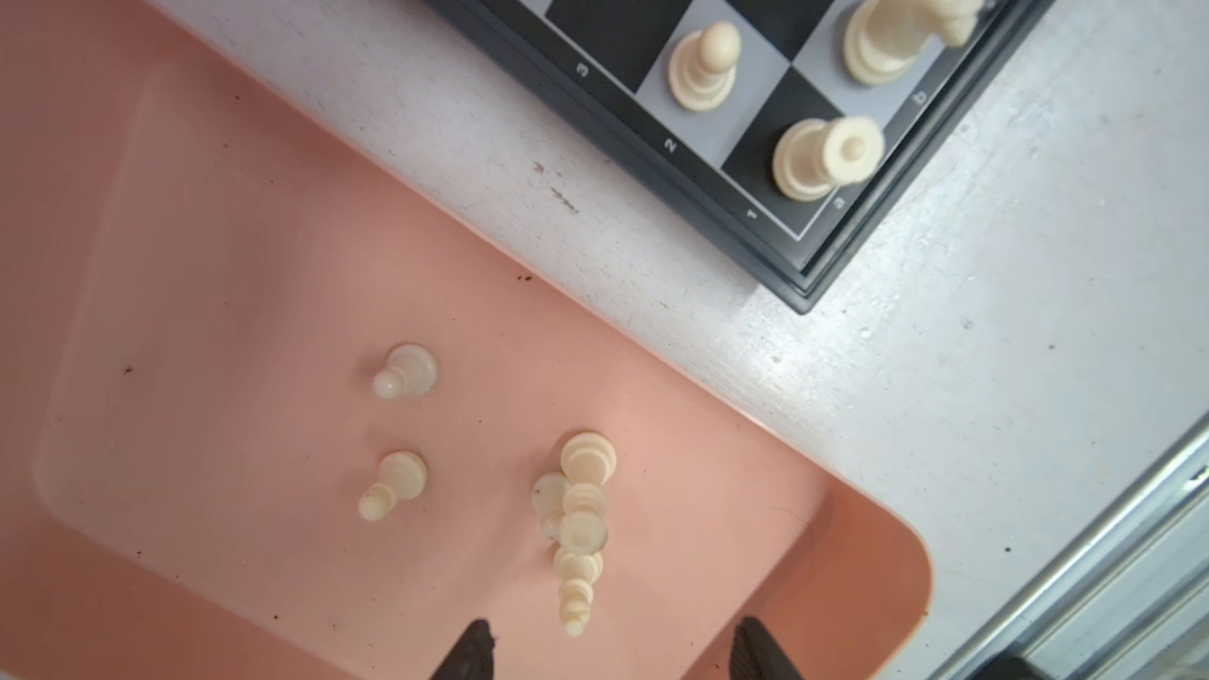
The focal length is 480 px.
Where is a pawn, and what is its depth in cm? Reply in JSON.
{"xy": [703, 58], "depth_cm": 10.0}
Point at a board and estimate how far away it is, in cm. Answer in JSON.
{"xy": [583, 19], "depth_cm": 11.6}
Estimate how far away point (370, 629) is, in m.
0.19
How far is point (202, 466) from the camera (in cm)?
17.0
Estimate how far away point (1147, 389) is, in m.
0.16
